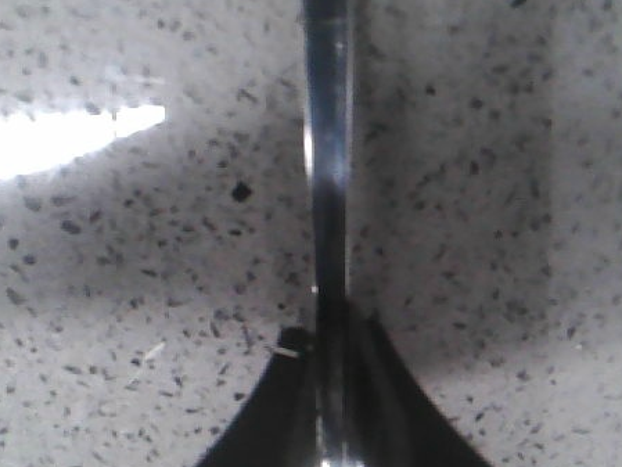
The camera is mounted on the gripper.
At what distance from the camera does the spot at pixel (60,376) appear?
roughly 12.9 cm
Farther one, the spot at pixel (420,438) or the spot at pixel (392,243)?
the spot at pixel (392,243)
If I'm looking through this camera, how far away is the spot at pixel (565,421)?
roughly 14.4 cm
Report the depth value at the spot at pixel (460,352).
roughly 13.5 cm
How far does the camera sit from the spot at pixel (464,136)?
roughly 11.8 cm
